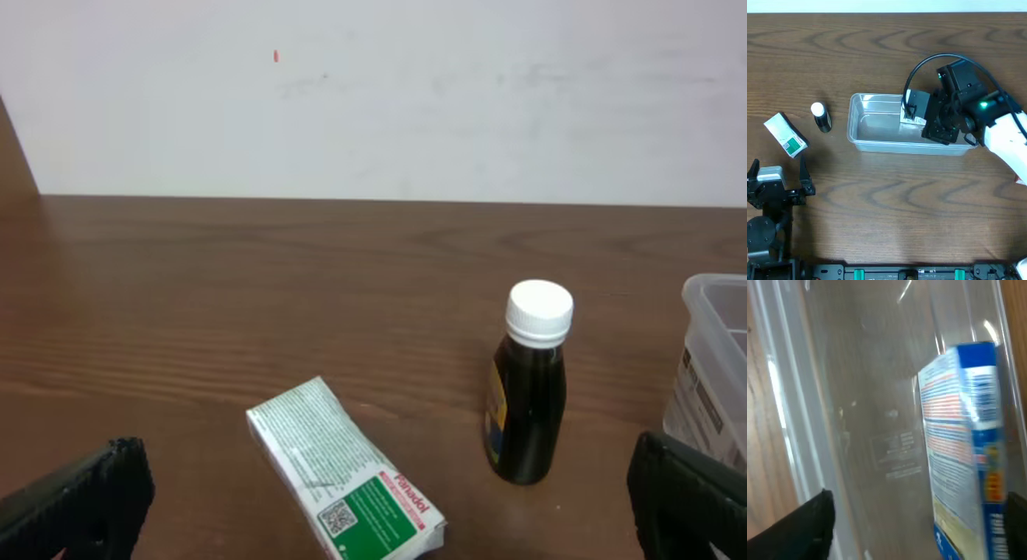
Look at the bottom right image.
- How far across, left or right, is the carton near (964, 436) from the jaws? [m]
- right by 0.025 m
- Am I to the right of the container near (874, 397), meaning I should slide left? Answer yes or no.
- yes
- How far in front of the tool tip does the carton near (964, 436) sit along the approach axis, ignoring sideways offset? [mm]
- about 51 mm
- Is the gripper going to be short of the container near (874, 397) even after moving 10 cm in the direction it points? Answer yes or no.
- yes
